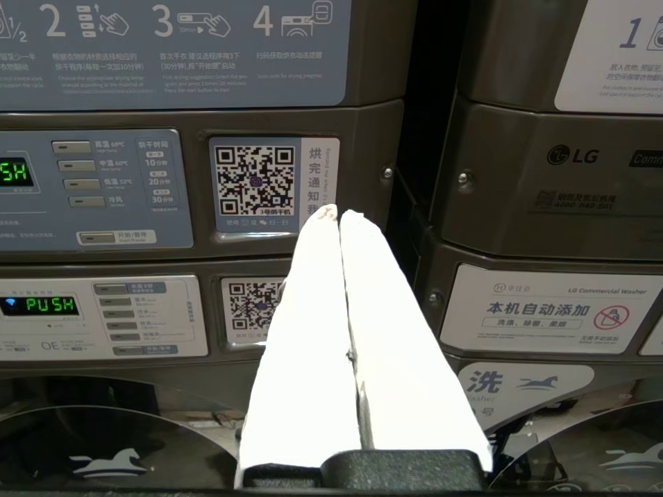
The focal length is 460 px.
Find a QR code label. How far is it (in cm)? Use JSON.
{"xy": [255, 167], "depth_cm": 35.2}
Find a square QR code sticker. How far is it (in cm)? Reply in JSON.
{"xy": [251, 297], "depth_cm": 43.0}
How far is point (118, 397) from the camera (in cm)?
51.8
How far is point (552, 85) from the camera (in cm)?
32.3
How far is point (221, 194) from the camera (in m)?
0.363
